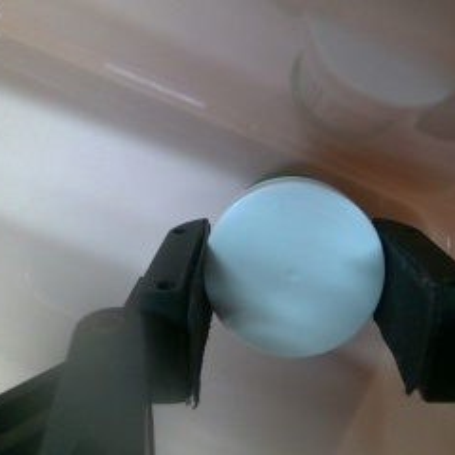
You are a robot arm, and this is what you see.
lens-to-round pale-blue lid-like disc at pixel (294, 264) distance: 3.5 inches
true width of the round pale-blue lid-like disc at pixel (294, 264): 1.5 inches
